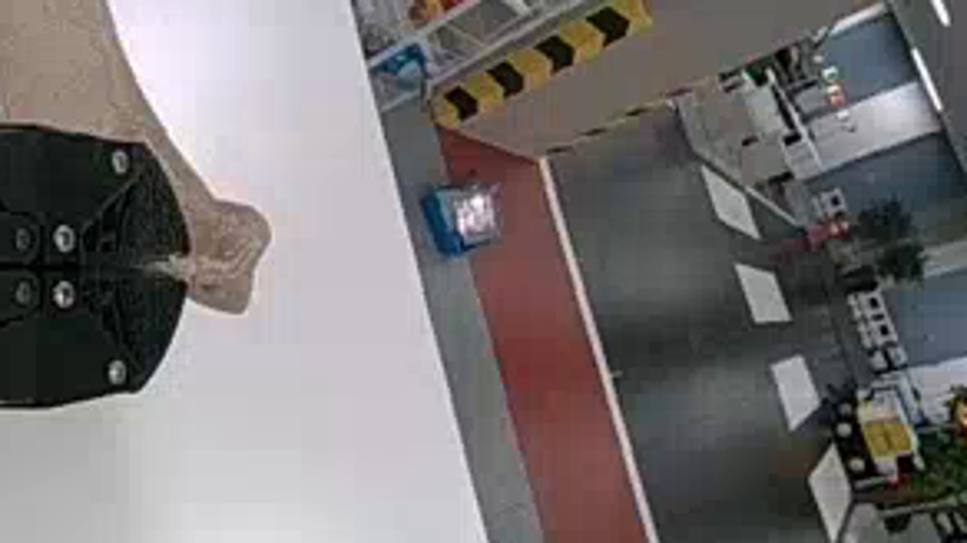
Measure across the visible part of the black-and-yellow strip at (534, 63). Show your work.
Physical span ≈ 79.7 cm
Opposite edges: (435, 117), (642, 6)
Span in the image = √((642 - 435)² + (117 - 6)²) = 235 px
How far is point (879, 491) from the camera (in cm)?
729.3
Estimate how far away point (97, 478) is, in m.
0.37
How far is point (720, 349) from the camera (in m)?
4.87
